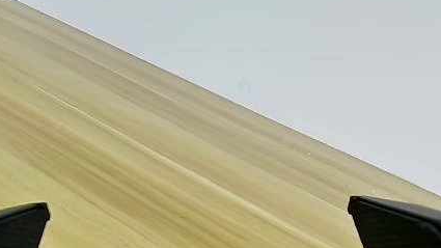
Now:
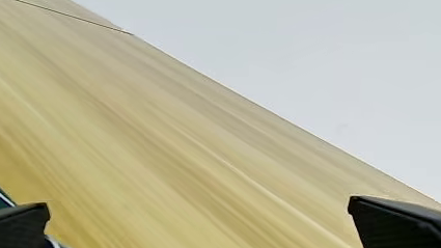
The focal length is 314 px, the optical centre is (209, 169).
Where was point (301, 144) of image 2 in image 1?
[201, 105]
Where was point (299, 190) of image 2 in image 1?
[191, 151]
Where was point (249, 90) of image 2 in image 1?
[146, 53]
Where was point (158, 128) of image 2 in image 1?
[19, 96]
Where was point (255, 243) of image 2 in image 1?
[128, 211]
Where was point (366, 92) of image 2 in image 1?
[260, 47]
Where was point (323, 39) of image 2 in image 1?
out of view
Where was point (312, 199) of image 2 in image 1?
[205, 158]
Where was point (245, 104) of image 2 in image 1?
[142, 68]
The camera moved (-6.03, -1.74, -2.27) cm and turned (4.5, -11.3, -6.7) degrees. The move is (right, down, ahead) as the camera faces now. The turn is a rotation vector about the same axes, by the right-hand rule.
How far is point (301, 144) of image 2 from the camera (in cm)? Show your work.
Match in image 1: (201, 105)
Lens distortion: small
With the camera's turn undone = (201, 105) rotated by (-4.5, 11.3, 6.7) degrees = (269, 133)
Shift in x = 269 - 301 = -32 px
Pixels from centre = 269 - 209 = 60 px
Depth = (focal length * move right - pixels from centre * move ahead) / shift = (314 * (-6.03) - 60 * (-2.27)) / (-32) = (-1893.42 - (-136.2)) / (-32) = -1757.22 / (-32) = 54.9 cm
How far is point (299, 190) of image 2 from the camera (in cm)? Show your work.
Match in image 1: (191, 151)
Lens distortion: small
With the camera's turn undone = (191, 151) rotated by (-4.5, 11.3, 6.7) degrees = (254, 177)
Shift in x = 254 - 299 = -45 px
Pixels from centre = 254 - 209 = 45 px
Depth = (focal length * move right - pixels from centre * move ahead) / shift = (314 * (-6.03) - 45 * (-2.27)) / (-45) = (-1893.42 - (-102.15)) / (-45) = -1791.27 / (-45) = 39.8 cm
